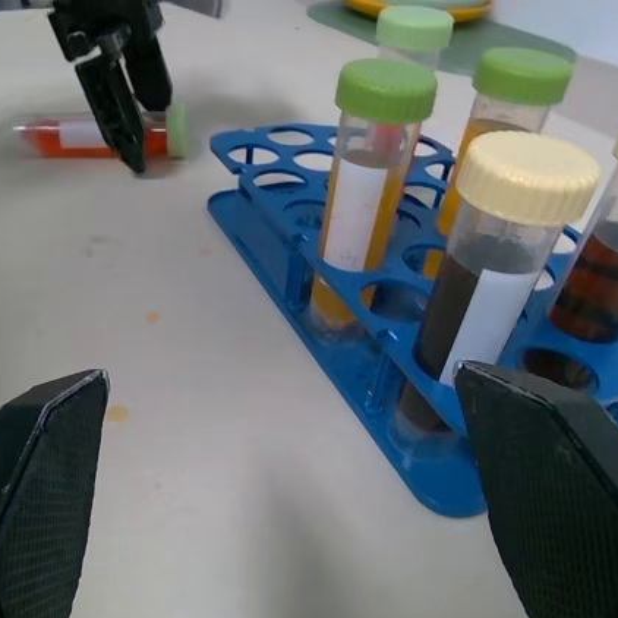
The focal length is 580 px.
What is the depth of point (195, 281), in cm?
30.5
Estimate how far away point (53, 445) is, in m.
0.07
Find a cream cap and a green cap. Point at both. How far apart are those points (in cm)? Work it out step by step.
Cream cap: pixel (520, 176), depth ≈ 15.3 cm
Green cap: pixel (523, 76), depth ≈ 22.1 cm
Difference in the image plane ≈ 6.9 cm
Depth difference = 22.1 - 15.3 = 6.8 cm
Total distance = √(difference in the image plane² + depth difference²) = √(6.9² + 6.8²) = 9.7 cm
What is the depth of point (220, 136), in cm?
33.5
